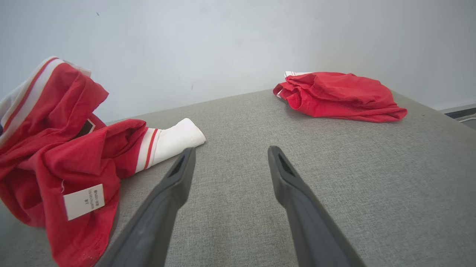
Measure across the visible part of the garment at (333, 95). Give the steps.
True size ≈ 19.2 cm
Edges: (273, 90), (393, 100)
Size in pixels = sqrt((393 - 273)^2 + (100 - 90)^2) = 120 px
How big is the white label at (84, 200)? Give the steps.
True size ≈ 2.2 cm
Edges: (81, 190), (88, 212)
Size in pixels = sqrt((88 - 81)^2 + (212 - 190)^2) = 23 px
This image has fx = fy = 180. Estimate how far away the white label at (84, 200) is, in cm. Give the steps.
Distance = focal length * true size / size in pixels = 180 * 2.2 / 23 = 17.2 cm
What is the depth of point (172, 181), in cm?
8.1
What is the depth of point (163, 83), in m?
0.551
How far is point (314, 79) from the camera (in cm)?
26.3
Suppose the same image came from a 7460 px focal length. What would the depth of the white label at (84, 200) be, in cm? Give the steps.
Distance = focal length * true size / size in pixels = 7460 * 2.2 / 23 = 713.6 cm
